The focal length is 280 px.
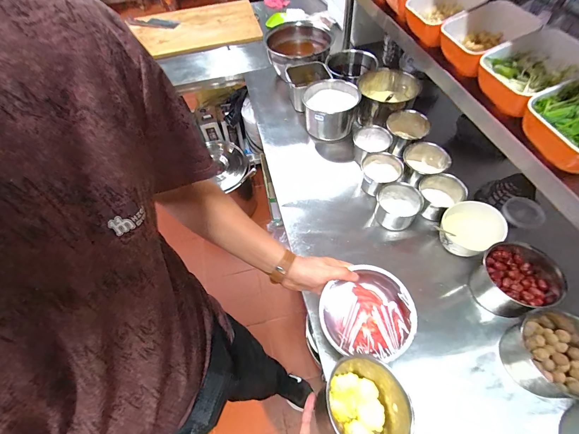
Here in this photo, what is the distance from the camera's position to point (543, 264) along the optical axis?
2.164 feet

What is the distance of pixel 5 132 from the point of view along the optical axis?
168 millimetres

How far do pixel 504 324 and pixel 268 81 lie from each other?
123.7cm

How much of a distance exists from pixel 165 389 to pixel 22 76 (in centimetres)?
34.8

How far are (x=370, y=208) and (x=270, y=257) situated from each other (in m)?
0.49

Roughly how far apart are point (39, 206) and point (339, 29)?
5.206 ft

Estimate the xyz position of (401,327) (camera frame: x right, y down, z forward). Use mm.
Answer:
(195, 192, 491)

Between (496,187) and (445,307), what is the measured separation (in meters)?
0.42

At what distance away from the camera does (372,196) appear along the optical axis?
2.884 feet

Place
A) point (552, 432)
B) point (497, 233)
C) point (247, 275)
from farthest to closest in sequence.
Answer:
point (247, 275)
point (497, 233)
point (552, 432)

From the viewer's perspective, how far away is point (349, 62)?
113.1cm

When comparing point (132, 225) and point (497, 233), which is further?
point (497, 233)

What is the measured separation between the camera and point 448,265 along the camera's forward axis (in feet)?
2.46

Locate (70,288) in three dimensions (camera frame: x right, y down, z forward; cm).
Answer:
(-16.7, 5.5, 21.6)

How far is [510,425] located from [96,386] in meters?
0.74

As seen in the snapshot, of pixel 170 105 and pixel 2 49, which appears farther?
pixel 170 105

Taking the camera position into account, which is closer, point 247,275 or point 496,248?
point 496,248

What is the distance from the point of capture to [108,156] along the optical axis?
22.6cm

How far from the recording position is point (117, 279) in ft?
0.86

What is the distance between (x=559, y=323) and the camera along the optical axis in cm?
60.4

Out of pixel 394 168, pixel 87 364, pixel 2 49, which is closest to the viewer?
pixel 2 49

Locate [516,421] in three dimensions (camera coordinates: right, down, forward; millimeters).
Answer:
(457, 412, 571)

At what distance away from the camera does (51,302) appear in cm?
21.8
